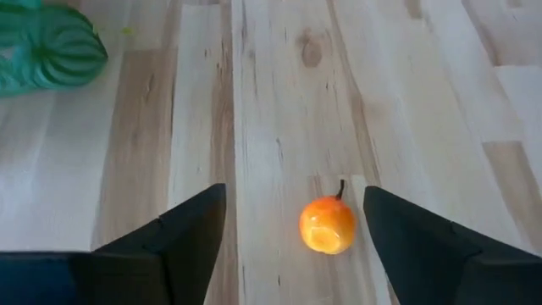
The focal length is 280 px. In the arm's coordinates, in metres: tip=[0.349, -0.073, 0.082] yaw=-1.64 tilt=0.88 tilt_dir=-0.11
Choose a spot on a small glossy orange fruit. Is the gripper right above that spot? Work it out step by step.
Small glossy orange fruit: at (326, 224)
Spot straight below the gripper: (284, 241)
Offset right in the picture ≈ 0.021 m
Offset up in the picture ≈ 0.003 m
Picture right, in the arm's axes = (cos(yaw), sin(yaw)) = (cos(-1.64), sin(-1.64)) = (-0.069, -0.998)
Picture up, in the arm's axes = (-sin(yaw), cos(yaw)) = (0.998, -0.069)
Move = offset right × picture right + offset up × picture up = 0.021 × (-0.069, -0.998) + 0.003 × (0.998, -0.069) = (0.002, -0.021) m
Goal = tip + move = (0.349, -0.073) + (0.002, -0.021) = (0.351, -0.094) m
Length of the move = √(0.002² + (-0.021)²) = 0.021 m
Lined up (within 0.02 m)? 0.021 ≥ 0.02, so no
